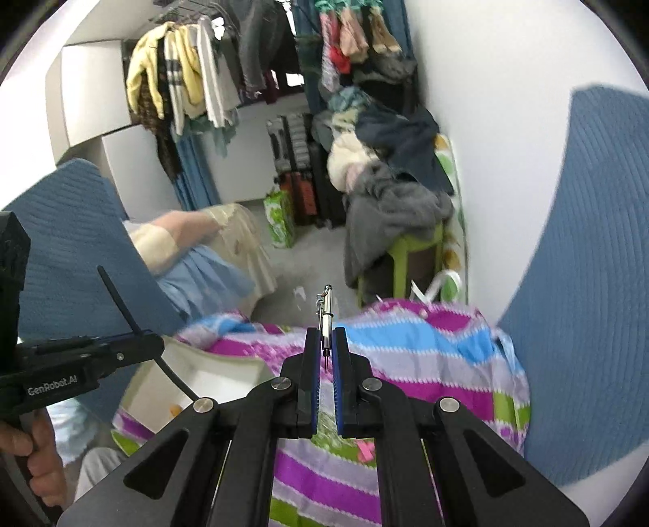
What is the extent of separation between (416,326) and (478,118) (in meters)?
0.611

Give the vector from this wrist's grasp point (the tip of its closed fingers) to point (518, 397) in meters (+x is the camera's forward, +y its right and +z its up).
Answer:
(0.125, 0.300, -0.157)

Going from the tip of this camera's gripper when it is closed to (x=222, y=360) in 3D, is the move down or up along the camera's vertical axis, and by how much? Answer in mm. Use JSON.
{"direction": "down", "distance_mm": 112}

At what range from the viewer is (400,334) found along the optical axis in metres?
0.450

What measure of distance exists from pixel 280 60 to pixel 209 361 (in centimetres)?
149.1

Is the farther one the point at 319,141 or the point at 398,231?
the point at 319,141

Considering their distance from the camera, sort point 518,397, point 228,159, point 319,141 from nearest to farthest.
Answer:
1. point 518,397
2. point 319,141
3. point 228,159

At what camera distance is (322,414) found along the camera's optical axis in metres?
0.359

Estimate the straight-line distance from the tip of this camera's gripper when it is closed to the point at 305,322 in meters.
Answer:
1.020

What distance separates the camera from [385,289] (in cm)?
104.4

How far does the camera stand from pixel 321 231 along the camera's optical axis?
179.7cm

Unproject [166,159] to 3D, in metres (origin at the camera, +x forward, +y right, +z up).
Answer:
(1.437, -1.148, 0.813)

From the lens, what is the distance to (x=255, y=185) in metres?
2.371

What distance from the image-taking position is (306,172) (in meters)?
1.613

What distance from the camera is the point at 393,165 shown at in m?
0.858

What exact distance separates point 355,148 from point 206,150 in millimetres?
1856

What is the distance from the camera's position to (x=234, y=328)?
0.560 metres

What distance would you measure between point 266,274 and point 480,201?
894mm

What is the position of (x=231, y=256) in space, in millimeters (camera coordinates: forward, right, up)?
(858, -329, 51)

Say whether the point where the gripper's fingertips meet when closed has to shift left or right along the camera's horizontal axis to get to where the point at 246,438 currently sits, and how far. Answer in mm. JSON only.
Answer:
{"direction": "left", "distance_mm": 21}

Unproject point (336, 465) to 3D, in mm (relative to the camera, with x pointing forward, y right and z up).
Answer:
(286, 21, -290)

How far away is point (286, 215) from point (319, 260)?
38.4cm

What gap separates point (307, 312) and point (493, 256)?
84.8cm

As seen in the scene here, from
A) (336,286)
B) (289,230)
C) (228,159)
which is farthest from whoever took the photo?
(228,159)

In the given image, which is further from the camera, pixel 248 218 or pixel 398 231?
pixel 248 218

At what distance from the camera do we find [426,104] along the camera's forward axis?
109.0cm
